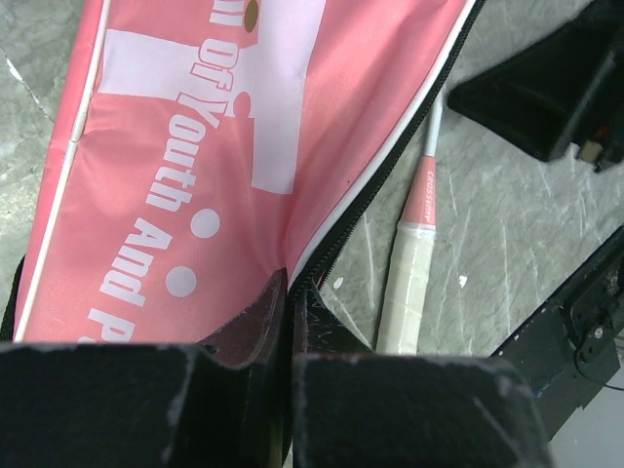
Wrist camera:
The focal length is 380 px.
I need to know which is nearer the camera, pixel x=569, y=210 or pixel x=51, y=215. pixel x=51, y=215
Please determine how far apart pixel x=51, y=215 and pixel x=269, y=270 are. (in inches) A rough figure will do. Just the number. 4
Judge whether pixel x=239, y=254 lies more than 5 in away from the camera. Reply YES or NO. YES
Estimate how far from the lens pixel x=554, y=253 is. (in inches) A rough figure will do. Just the number. 13
How far is pixel x=269, y=270 from where the picture was taken, in inches? A rough figure will do. Just the number. 7
Find the depth of pixel x=89, y=126. (in inches) A rough figure will do. Just the number. 7
